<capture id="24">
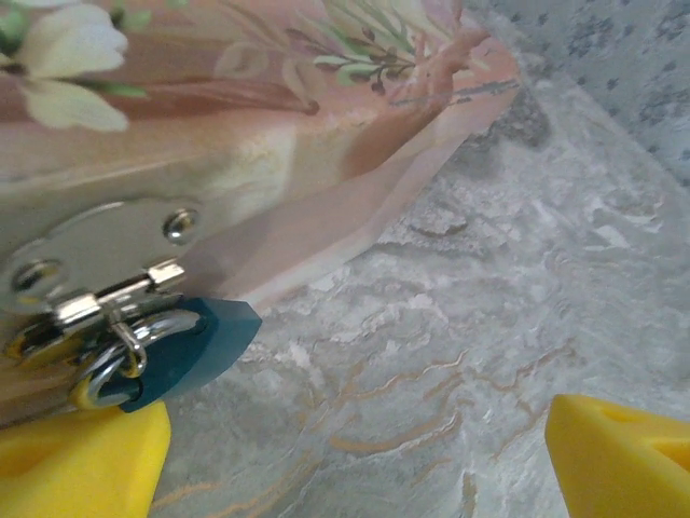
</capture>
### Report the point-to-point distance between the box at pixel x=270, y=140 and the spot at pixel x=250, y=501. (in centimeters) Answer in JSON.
{"answer_cm": 9.4}

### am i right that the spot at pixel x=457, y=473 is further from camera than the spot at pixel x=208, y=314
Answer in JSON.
{"answer": true}

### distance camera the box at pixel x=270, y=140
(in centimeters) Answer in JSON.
{"answer_cm": 6.4}

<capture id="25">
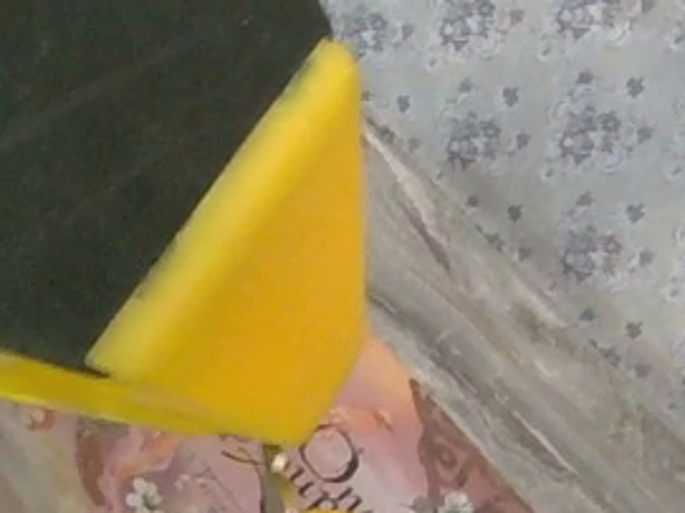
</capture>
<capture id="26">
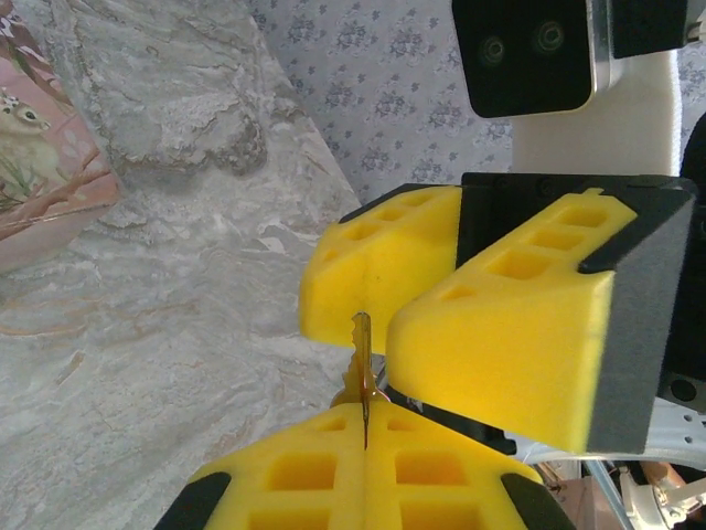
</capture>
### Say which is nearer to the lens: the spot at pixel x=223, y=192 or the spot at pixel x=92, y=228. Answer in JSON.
{"answer": "spot at pixel x=92, y=228"}

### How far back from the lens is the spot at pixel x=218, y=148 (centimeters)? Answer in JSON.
{"answer_cm": 46.6}

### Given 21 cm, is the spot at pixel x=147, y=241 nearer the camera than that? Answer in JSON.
{"answer": false}

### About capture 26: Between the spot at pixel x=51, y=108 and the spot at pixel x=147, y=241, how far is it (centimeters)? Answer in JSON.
{"answer_cm": 13.4}

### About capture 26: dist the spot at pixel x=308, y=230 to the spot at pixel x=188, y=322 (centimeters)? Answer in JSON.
{"answer_cm": 21.6}

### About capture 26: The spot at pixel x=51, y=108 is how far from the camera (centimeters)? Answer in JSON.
{"answer_cm": 23.8}

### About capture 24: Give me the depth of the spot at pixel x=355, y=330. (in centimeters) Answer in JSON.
{"answer_cm": 15.1}

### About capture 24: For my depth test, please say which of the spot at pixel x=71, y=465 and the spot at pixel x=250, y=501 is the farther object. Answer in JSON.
{"answer": "spot at pixel x=250, y=501"}

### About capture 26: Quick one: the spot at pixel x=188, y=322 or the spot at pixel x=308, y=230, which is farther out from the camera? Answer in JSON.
{"answer": "spot at pixel x=308, y=230"}

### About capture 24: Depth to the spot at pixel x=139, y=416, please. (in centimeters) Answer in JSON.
{"answer_cm": 8.4}

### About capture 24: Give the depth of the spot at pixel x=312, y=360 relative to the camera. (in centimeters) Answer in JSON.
{"answer_cm": 13.8}

